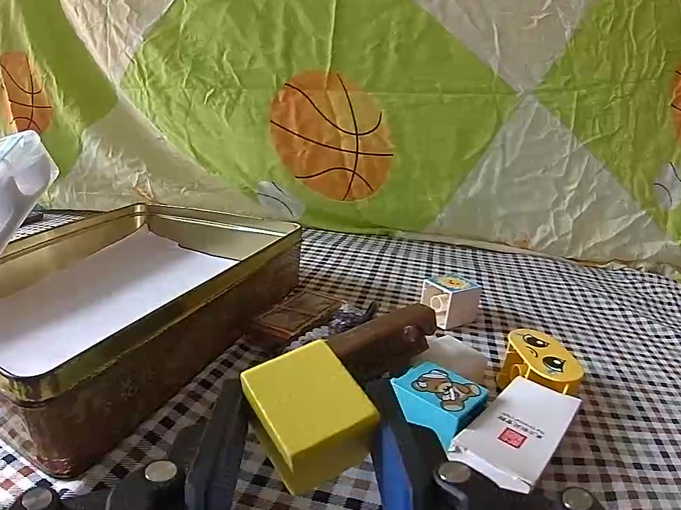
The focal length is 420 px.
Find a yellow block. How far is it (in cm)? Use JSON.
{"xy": [316, 421], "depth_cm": 9.5}
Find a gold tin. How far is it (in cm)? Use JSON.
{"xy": [64, 417], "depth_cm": 14.4}
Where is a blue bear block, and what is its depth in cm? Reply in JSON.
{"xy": [437, 399], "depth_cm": 17.5}
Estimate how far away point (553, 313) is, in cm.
34.4
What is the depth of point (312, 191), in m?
0.520
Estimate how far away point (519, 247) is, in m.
0.500
